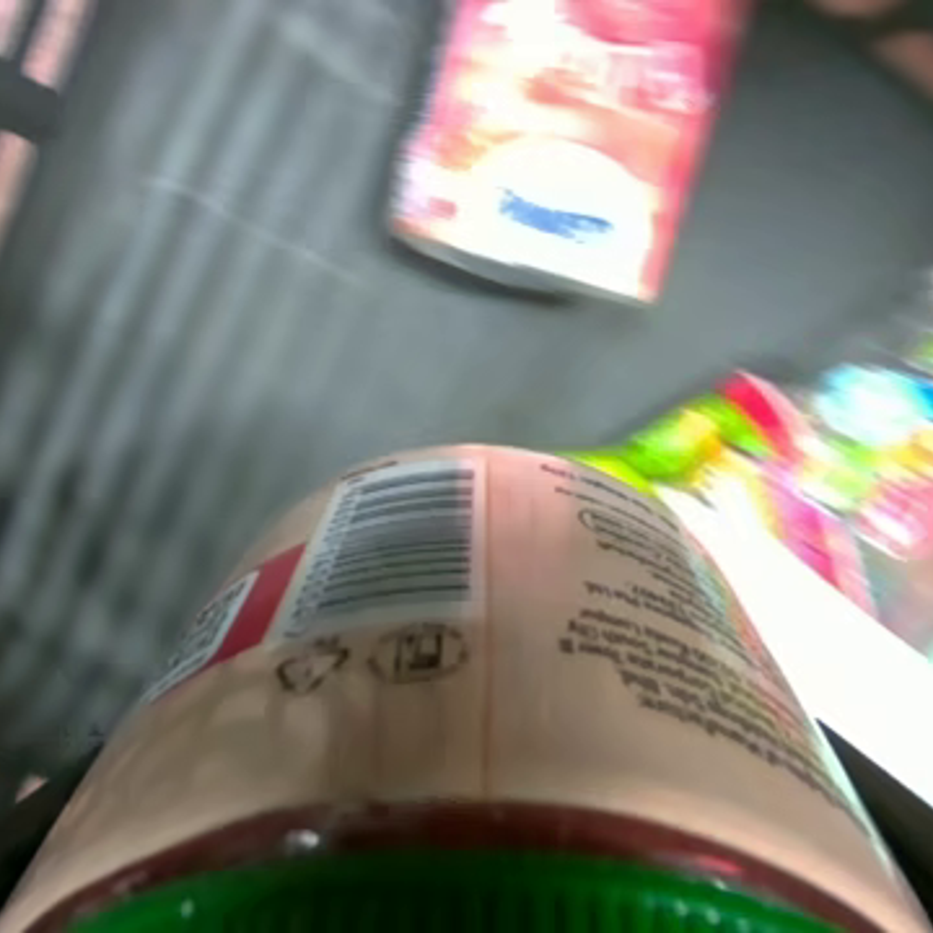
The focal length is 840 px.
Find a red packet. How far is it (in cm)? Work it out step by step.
Location: (550, 159)
Edge pixels: (436, 79), (697, 165)
Span in the image = sqrt((697 - 436)^2 + (165 - 79)^2) = 275 px
Actual span: about 5.5 cm
Distance from the camera = focal length * actual span / span in the image = 840 * 5.5 / 275 = 16.8 cm
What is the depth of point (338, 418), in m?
0.20
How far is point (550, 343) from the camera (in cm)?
20.5
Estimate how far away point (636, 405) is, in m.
0.21
